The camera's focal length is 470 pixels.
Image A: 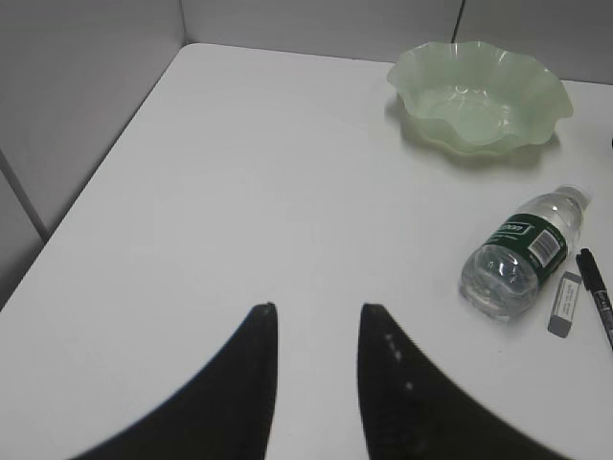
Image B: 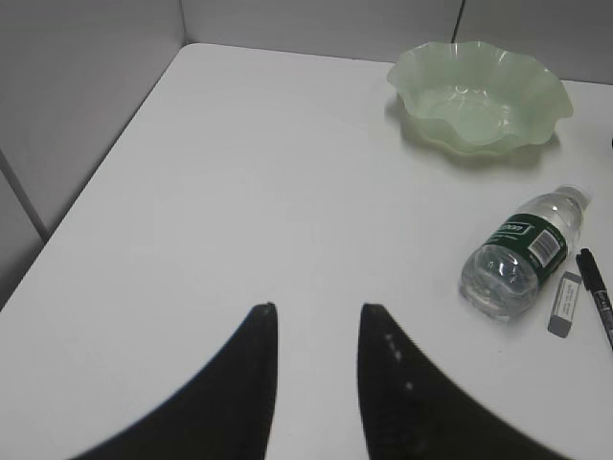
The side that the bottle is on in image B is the right.
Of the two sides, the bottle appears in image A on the right.
